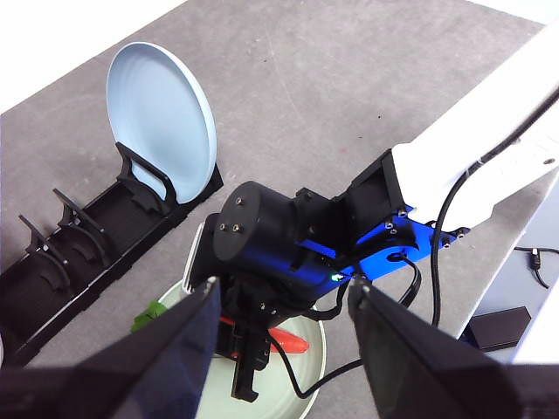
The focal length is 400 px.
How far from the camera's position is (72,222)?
51.6cm

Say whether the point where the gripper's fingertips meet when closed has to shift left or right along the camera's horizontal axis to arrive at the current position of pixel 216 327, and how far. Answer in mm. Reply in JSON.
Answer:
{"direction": "left", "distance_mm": 21}

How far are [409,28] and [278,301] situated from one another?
2.095 feet

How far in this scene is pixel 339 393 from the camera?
400 mm

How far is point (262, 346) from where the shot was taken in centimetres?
30.8

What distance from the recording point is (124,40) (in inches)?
30.63

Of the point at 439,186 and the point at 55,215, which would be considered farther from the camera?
the point at 55,215

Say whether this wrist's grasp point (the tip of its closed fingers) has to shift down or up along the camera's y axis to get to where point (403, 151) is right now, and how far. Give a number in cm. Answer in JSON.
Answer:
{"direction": "up", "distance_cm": 6.4}

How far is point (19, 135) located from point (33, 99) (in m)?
0.089

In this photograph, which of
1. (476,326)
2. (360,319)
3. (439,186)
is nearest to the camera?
(360,319)

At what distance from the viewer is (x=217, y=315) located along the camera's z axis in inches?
4.86

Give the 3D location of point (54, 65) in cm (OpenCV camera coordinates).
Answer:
(-41.1, -25.8, 70.8)

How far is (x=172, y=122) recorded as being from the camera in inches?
19.68

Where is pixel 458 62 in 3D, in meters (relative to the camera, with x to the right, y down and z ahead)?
(0.288, -0.246, 0.664)

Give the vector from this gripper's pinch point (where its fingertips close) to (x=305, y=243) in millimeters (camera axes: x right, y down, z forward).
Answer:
(12, -5, 122)

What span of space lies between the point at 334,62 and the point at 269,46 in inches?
5.07

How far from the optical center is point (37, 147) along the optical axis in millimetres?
629

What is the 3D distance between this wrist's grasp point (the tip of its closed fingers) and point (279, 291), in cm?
15.0

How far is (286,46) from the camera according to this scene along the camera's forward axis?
2.391ft

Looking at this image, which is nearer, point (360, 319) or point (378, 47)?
point (360, 319)

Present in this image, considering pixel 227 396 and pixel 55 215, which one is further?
pixel 55 215

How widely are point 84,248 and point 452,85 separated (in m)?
0.588

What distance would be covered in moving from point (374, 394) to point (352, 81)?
61.8 centimetres

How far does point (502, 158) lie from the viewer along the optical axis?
22.2cm

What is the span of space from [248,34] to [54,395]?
0.795 metres

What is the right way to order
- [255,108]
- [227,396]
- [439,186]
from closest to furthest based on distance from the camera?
1. [439,186]
2. [227,396]
3. [255,108]

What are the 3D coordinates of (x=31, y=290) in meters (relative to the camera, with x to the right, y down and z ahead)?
(-0.309, 0.098, 0.485)
